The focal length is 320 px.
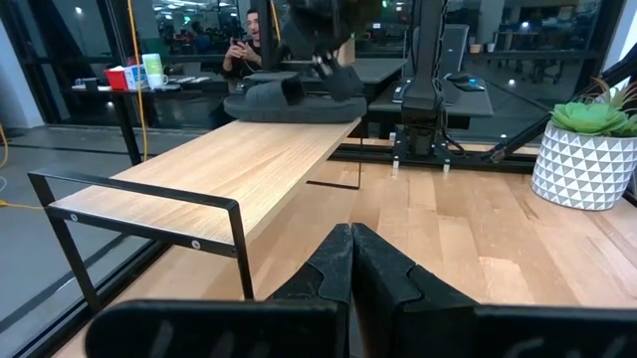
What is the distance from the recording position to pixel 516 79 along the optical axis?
11.355 ft

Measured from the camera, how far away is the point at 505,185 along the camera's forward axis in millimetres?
623

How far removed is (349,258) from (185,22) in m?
3.945

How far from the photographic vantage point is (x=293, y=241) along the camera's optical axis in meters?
0.480

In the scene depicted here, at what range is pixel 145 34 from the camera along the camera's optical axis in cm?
342.7

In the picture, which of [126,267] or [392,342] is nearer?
[392,342]

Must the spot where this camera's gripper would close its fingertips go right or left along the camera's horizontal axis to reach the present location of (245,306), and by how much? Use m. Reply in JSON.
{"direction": "left", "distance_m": 0.018}

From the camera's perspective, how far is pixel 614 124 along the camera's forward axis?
0.494 metres

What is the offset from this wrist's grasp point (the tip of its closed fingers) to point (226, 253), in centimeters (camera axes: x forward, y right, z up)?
(13.1, -8.1, -3.4)

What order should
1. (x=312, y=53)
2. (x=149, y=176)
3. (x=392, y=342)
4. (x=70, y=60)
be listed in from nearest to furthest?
(x=392, y=342)
(x=149, y=176)
(x=312, y=53)
(x=70, y=60)

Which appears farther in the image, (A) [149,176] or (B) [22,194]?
(B) [22,194]

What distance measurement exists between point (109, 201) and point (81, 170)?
3.352m

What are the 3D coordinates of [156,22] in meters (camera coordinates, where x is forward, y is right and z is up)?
(3.372, -1.741, 1.696)

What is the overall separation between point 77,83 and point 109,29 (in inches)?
75.18

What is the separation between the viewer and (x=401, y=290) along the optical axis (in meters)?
0.062

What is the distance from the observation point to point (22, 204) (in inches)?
94.84

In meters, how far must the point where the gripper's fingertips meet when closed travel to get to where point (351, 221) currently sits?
0.419

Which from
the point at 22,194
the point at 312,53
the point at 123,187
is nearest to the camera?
the point at 123,187

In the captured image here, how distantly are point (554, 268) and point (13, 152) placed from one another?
4.746 meters

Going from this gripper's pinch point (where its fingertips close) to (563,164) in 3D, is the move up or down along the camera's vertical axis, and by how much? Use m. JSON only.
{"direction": "up", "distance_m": 0.049}

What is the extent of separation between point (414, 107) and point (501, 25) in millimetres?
3455

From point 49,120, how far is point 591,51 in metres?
6.572

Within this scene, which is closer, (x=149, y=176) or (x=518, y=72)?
(x=149, y=176)

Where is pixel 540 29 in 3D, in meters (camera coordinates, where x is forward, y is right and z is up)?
(3.248, 2.236, 1.565)

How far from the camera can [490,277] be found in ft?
1.301

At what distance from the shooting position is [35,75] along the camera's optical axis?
4.078 meters

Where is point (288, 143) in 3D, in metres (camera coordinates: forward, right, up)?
(0.435, -0.045, 0.053)
